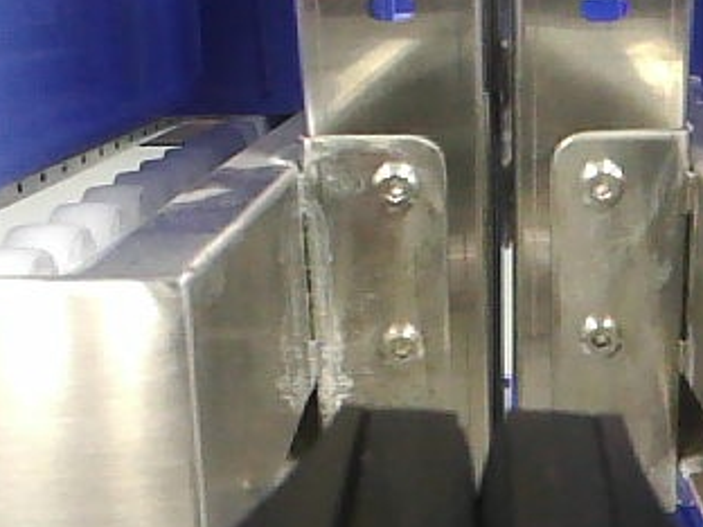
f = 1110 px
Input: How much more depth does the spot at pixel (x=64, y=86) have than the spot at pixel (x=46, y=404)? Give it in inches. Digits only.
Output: 9.8
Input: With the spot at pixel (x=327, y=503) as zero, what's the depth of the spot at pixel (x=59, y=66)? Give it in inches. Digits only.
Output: 13.7
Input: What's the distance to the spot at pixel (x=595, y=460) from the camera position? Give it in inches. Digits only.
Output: 3.9
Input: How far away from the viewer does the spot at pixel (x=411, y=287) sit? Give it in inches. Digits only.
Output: 13.2
